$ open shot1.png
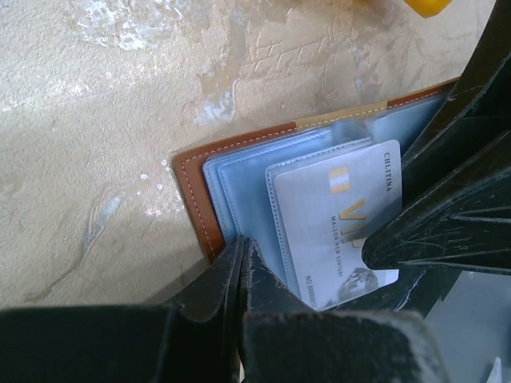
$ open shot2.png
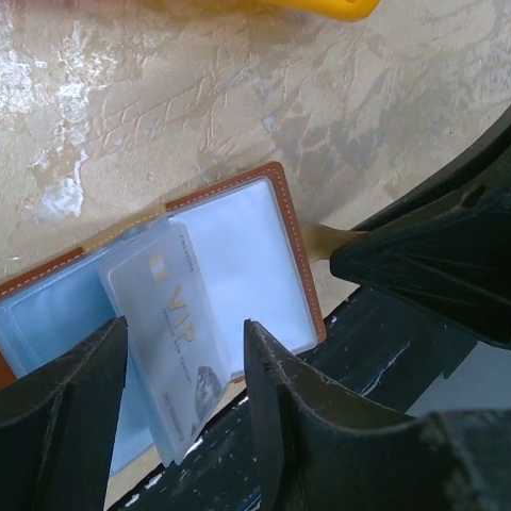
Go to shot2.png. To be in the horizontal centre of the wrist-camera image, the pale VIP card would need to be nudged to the right.
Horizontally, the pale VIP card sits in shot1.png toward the right.
